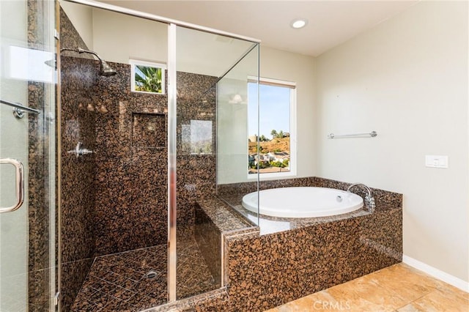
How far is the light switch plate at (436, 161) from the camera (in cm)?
191.3
